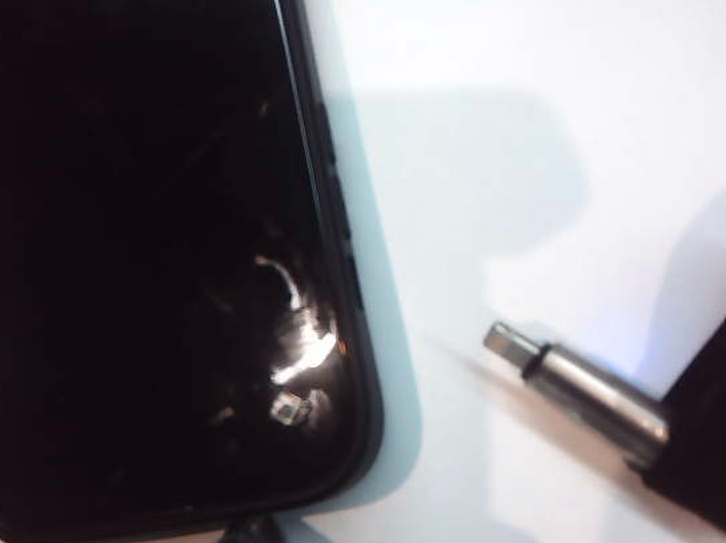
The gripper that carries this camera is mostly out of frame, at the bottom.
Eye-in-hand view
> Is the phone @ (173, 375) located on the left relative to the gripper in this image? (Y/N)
Y.
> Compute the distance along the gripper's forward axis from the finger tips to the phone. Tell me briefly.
1.6 cm.
